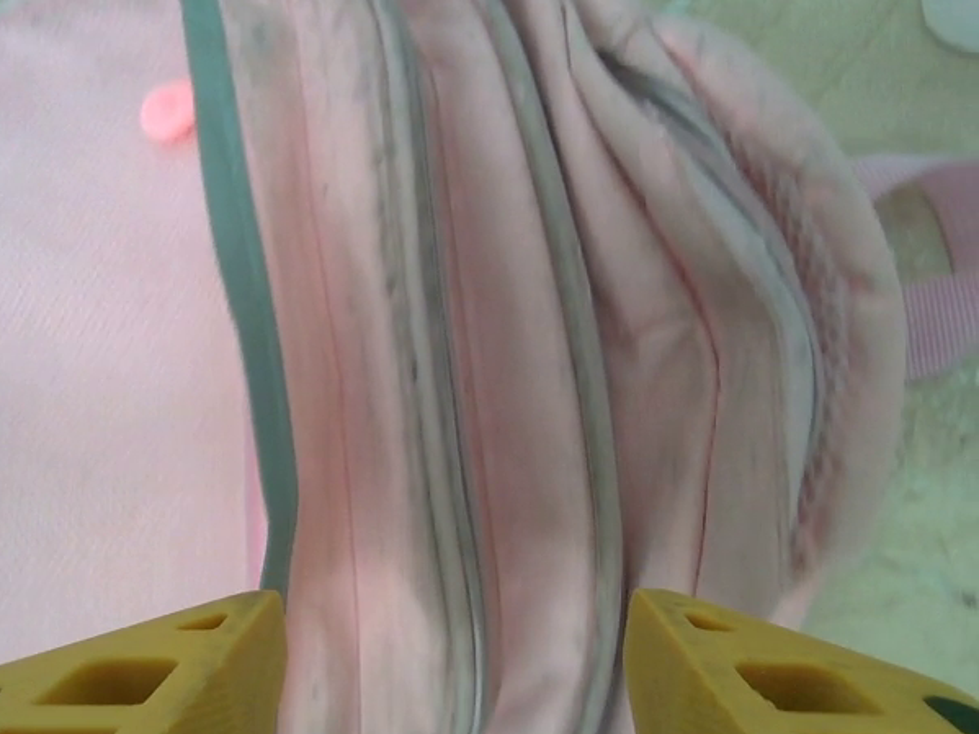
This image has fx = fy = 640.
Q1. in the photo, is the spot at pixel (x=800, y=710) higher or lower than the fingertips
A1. lower

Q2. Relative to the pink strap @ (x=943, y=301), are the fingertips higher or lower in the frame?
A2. lower

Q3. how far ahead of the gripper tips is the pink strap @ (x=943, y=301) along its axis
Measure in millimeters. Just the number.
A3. 93

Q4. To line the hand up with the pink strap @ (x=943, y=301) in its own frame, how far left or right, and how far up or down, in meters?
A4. right: 0.128; up: 0.020

